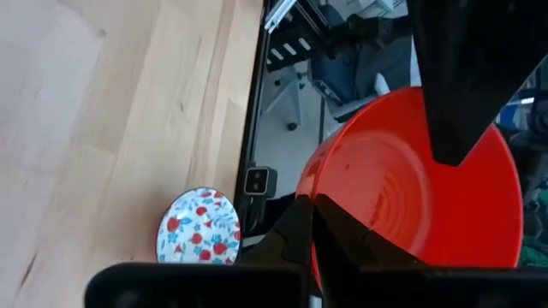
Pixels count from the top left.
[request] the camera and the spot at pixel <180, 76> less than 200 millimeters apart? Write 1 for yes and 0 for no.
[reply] 0
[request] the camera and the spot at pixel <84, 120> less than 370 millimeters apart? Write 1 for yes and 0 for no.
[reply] 1
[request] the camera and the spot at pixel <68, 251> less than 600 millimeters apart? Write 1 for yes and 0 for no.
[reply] 1
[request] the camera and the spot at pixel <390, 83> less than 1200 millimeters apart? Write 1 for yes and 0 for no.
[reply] 0
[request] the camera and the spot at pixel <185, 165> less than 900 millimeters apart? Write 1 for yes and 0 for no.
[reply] 1
